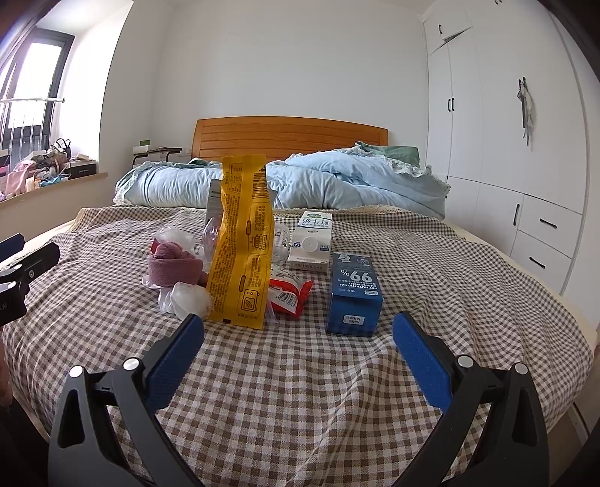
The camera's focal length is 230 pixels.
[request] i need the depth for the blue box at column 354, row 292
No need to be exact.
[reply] 25 cm
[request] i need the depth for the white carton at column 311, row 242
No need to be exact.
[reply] 39 cm
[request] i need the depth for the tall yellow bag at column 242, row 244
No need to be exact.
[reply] 28 cm
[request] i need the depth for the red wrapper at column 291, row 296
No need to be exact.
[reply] 30 cm
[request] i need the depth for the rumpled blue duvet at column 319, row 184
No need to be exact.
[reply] 74 cm
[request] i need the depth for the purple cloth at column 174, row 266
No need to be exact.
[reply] 24 cm
